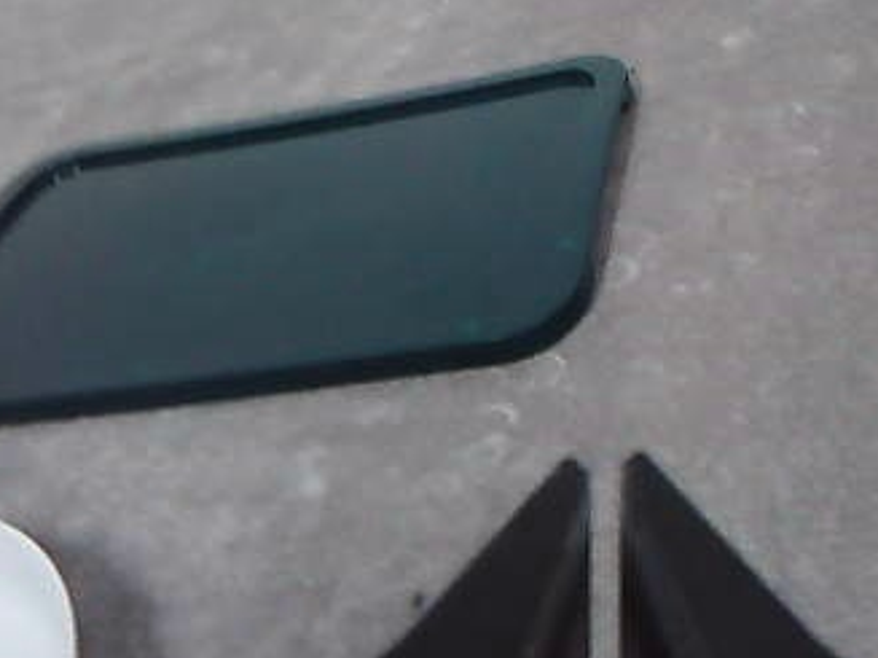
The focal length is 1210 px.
<question>Along the tool's pointing axis, how far past the tip is the dark tray near <259, 251>? In cm, please. Digits only.</question>
<answer>27.9</answer>
<question>Side offset from my fingertips to the dark tray near <259, 251>? In cm, please. Digits only. Count right as positive.</question>
<answer>-11.7</answer>
